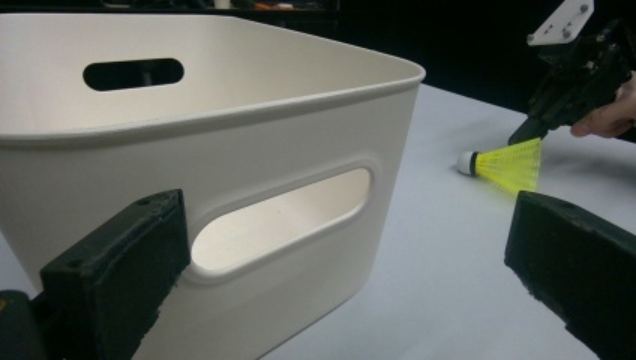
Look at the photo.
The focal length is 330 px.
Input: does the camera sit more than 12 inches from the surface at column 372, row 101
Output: no
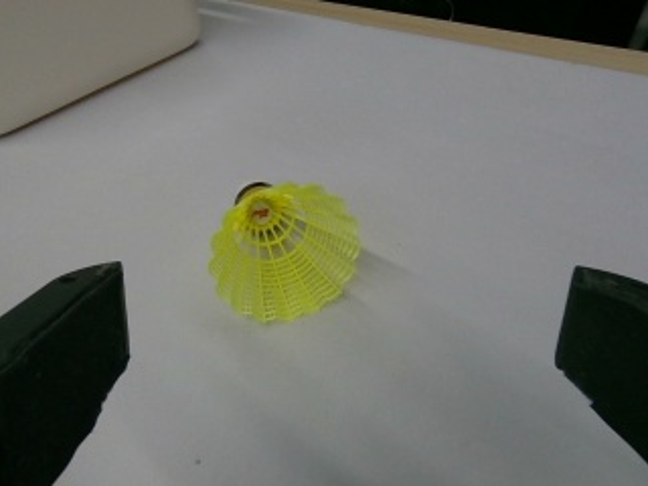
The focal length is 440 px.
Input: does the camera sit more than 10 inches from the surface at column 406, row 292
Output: no
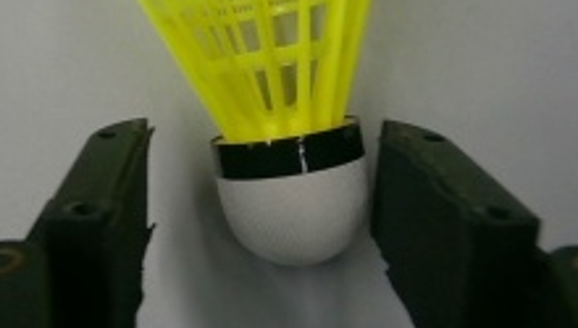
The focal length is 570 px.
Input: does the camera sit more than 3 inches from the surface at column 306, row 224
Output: yes
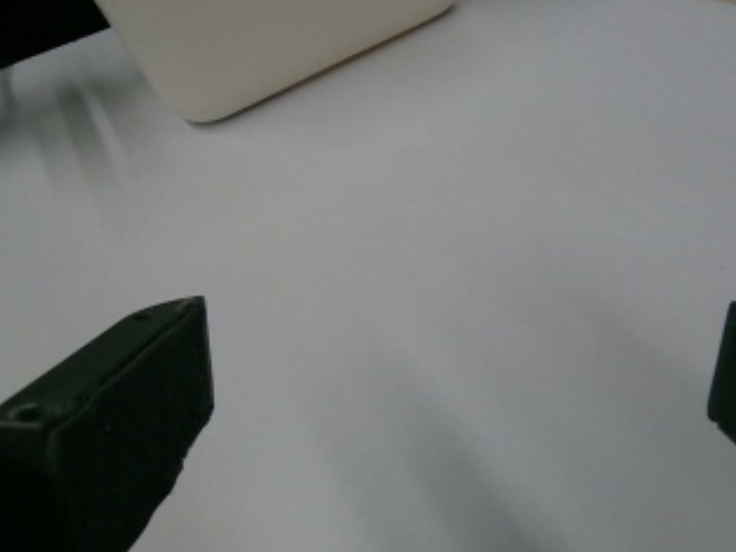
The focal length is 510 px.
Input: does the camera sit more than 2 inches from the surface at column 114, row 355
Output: yes
